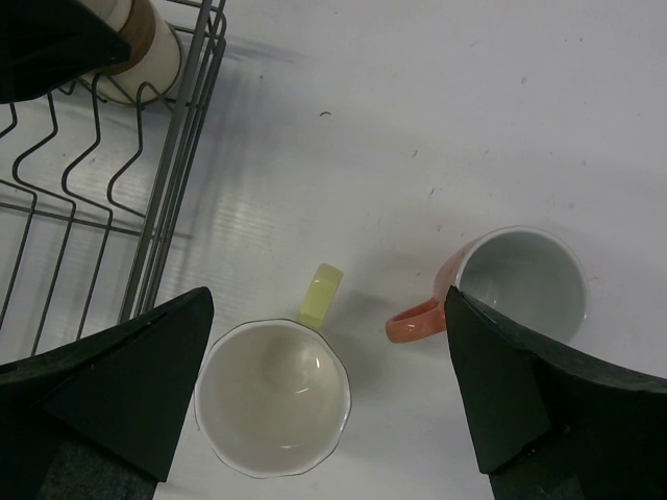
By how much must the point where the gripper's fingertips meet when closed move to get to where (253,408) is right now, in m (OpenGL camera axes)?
(-0.052, -0.085, -0.113)

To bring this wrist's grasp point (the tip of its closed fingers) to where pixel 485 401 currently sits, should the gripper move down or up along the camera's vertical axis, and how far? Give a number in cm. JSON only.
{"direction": "down", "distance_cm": 2.3}

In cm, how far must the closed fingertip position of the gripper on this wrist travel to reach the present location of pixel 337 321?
18.6

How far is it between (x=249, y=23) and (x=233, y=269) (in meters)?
0.215

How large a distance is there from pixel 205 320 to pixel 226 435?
0.358 ft

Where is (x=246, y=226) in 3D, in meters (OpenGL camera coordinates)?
(-0.079, 0.017, -0.335)

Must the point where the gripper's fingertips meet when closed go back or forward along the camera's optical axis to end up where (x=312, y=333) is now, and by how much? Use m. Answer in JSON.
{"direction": "forward", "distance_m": 0.072}

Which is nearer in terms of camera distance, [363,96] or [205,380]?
[205,380]

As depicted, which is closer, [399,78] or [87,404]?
[87,404]

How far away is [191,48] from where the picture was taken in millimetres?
233

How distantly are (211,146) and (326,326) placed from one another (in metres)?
0.178

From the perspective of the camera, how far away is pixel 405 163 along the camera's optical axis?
346 mm

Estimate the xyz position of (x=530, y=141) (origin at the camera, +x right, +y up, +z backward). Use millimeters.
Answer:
(164, 93, -353)

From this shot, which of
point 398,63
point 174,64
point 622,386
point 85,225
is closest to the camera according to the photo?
point 622,386

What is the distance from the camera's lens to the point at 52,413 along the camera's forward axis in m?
0.069

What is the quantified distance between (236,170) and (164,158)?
0.376ft

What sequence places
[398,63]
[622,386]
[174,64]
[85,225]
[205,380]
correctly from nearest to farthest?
1. [622,386]
2. [205,380]
3. [174,64]
4. [85,225]
5. [398,63]

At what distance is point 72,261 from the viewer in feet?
1.065

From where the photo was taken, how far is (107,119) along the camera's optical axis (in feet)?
1.115

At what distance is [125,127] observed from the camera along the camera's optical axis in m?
0.340

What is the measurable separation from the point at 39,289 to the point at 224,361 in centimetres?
19.9

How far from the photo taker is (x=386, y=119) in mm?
349

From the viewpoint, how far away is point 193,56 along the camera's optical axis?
0.233 m

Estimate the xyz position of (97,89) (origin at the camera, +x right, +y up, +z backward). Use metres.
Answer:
(-0.185, 0.120, -0.305)

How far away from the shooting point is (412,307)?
0.334 meters

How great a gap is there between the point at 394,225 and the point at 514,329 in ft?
0.787

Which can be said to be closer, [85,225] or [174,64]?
[174,64]
